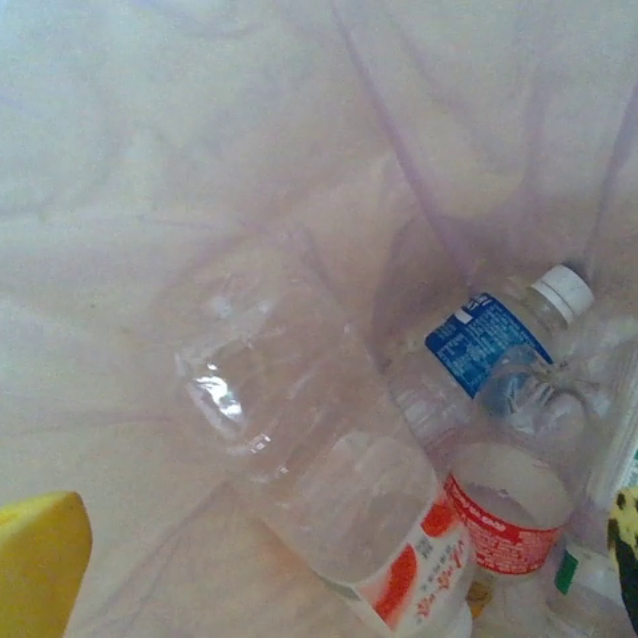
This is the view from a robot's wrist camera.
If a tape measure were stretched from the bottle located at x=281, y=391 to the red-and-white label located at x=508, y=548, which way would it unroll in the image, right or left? Right.
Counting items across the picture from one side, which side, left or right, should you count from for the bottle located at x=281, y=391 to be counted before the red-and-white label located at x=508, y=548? Left.
